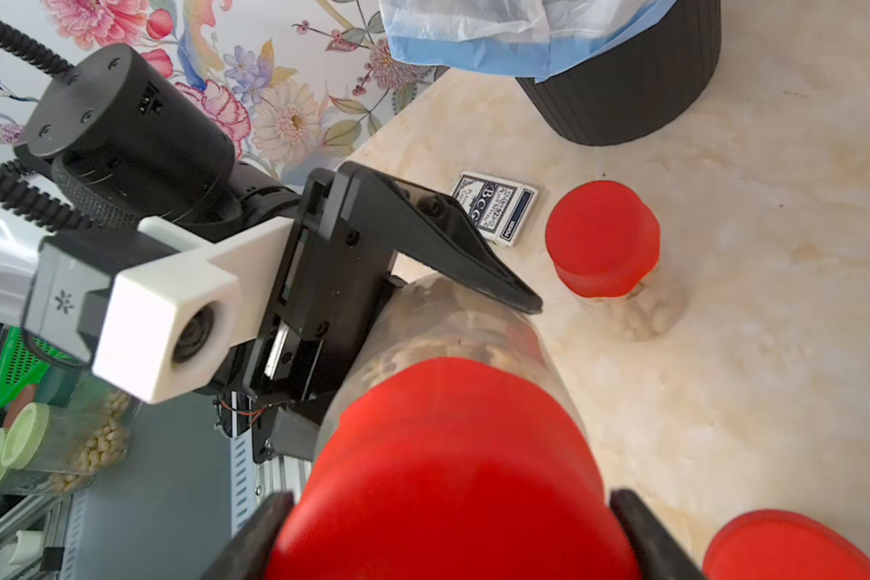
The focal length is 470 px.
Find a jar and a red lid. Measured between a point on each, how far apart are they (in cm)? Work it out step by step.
Jar: pixel (615, 271), depth ≈ 28.8 cm
Red lid: pixel (601, 224), depth ≈ 30.1 cm
Difference in the image plane ≈ 2.8 cm
Depth difference = 30.1 - 28.8 = 1.3 cm
Distance = √(difference in the image plane² + depth difference²) = √(2.8² + 1.3²) = 3.1 cm
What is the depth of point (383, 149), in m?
0.695
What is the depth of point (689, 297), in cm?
37.8
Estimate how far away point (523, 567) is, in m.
0.071
